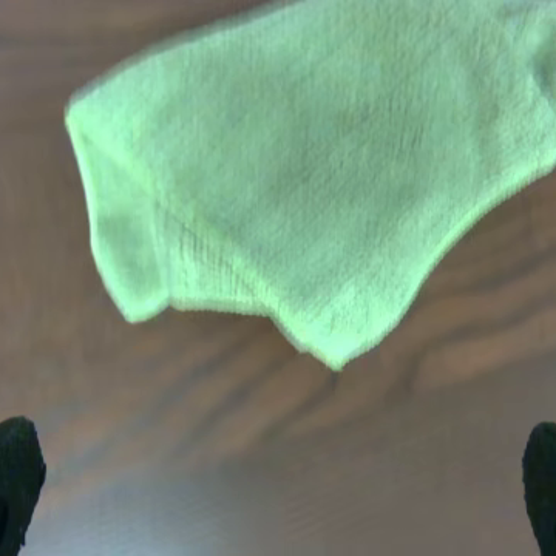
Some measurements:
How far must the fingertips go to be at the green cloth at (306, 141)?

Around 152 mm, I'd say.

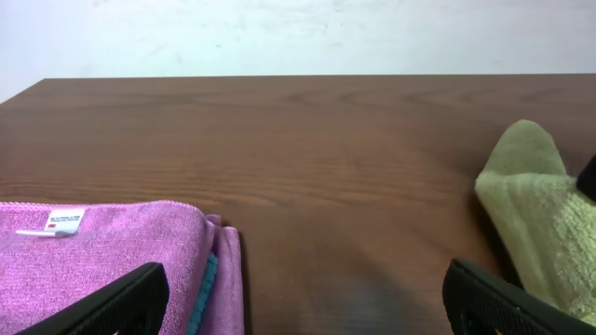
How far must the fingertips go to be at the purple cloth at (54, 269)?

Around 167 mm, I'd say.

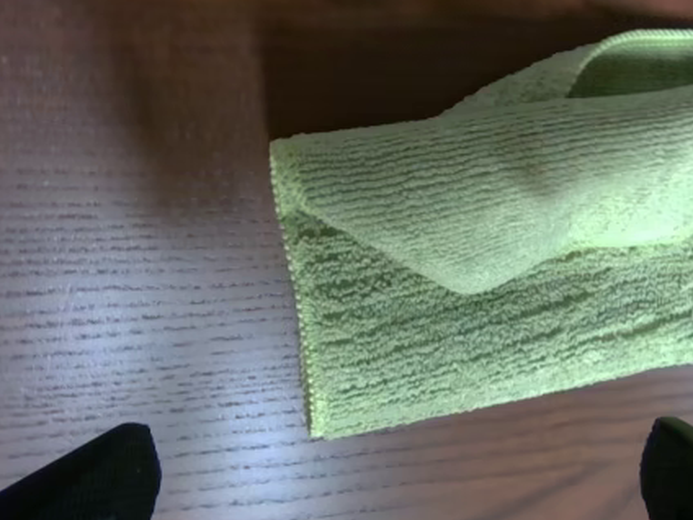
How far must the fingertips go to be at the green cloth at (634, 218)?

Around 120 mm, I'd say.

